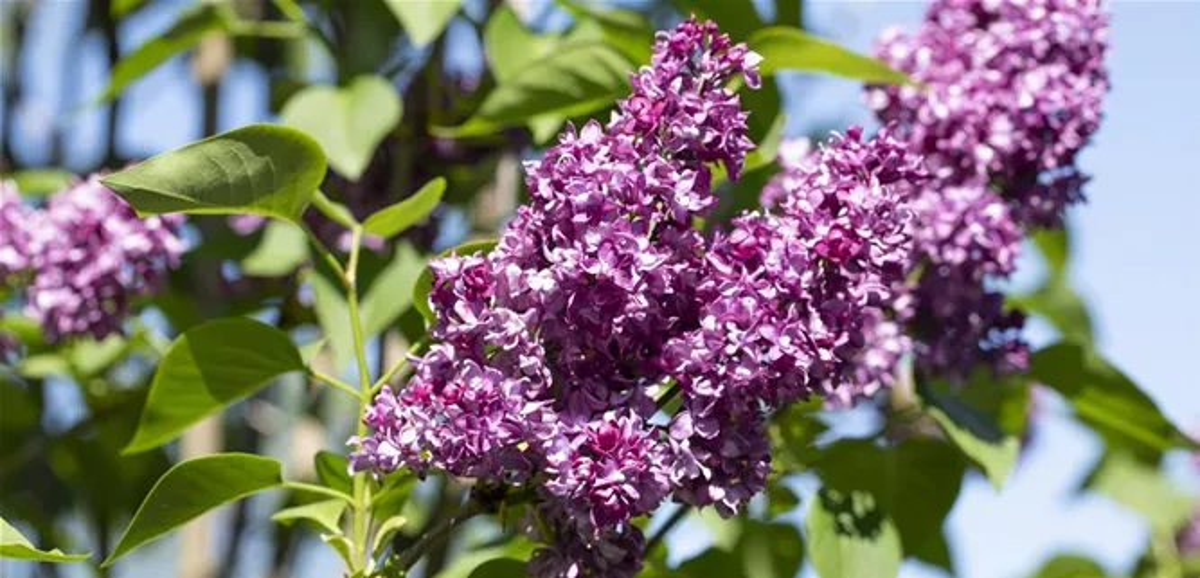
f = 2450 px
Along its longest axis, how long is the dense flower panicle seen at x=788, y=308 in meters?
~0.124 m

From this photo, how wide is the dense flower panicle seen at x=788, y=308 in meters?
~0.059 m

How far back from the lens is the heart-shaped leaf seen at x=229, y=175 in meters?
~0.812 m

